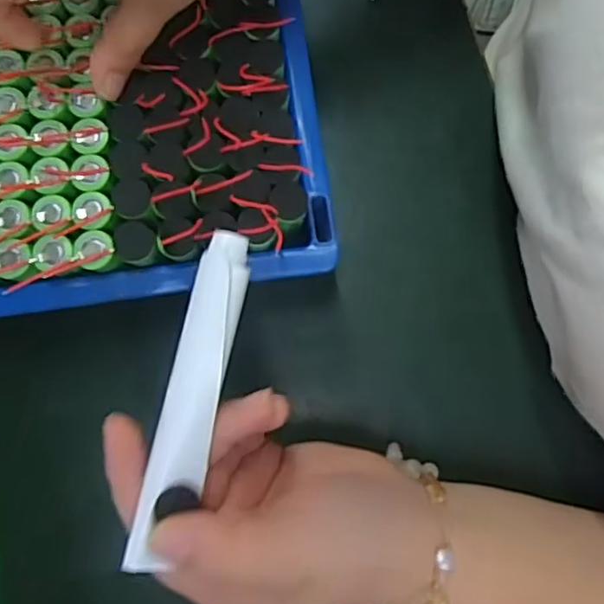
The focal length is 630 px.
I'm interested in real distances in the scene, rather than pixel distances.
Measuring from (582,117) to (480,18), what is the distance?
0.960 ft

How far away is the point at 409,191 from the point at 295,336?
0.359ft

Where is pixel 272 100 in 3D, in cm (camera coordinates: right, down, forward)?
(-1.4, -9.8, 29.4)

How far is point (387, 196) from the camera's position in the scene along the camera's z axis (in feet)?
1.227

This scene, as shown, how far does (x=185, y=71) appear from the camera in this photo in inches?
11.42

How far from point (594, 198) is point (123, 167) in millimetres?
204

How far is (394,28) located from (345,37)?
1.33 inches

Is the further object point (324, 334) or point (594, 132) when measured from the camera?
point (324, 334)

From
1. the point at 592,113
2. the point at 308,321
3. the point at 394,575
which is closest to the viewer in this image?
the point at 592,113

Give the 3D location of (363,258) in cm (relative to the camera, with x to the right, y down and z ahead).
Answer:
(3.7, -2.8, 37.3)

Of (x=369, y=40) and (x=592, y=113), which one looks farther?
(x=369, y=40)

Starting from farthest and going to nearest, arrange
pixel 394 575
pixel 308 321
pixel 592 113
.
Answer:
1. pixel 308 321
2. pixel 394 575
3. pixel 592 113

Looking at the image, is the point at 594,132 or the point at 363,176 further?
the point at 363,176

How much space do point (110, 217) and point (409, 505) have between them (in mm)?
181

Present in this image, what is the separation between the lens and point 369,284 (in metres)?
0.372

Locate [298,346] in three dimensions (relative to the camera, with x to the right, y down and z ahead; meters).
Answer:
(-0.002, 0.023, 0.365)

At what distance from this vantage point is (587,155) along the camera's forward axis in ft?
0.774

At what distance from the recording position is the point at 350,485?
0.275 m

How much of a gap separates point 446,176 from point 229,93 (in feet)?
0.493

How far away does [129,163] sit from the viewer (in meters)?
0.291

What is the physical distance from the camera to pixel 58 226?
28.6 centimetres

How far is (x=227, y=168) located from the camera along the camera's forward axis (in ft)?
0.952

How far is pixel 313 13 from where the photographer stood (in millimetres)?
377
